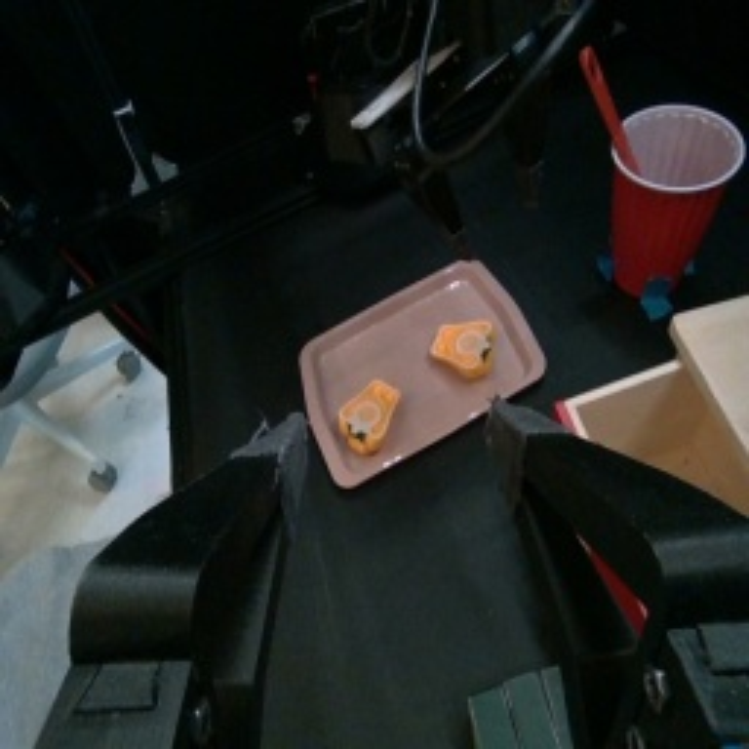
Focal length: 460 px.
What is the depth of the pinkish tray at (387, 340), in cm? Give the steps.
True span: about 14.0 cm
Edge pixels: (376, 304), (447, 432)
Apparent span = sqrt((447 - 376)^2 + (432 - 304)^2) = 146 px
Depth = focal length * true span / apparent span = 460 * 14.0 / 146 = 44.1 cm
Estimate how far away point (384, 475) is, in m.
0.389
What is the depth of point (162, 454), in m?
1.233
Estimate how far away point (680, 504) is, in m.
0.081
